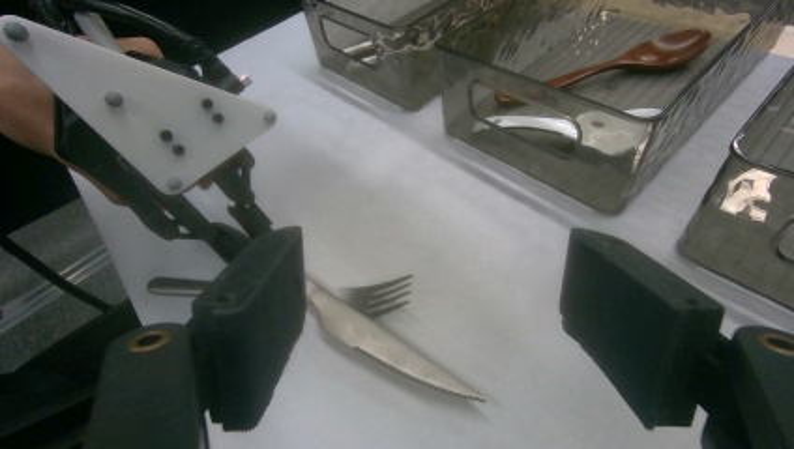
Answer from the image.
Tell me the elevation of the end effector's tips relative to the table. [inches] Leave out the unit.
4.9
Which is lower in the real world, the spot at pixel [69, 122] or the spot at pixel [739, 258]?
spot at pixel [739, 258]
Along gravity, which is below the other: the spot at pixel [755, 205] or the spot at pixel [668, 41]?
spot at pixel [668, 41]
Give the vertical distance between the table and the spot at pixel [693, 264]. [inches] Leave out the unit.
0.0
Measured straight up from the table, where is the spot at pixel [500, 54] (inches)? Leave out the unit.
1.3
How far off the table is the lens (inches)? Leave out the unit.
8.5
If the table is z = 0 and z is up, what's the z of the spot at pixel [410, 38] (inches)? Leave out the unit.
2.5
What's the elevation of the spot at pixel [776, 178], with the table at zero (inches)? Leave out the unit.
2.8
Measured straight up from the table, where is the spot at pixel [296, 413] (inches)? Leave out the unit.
0.0
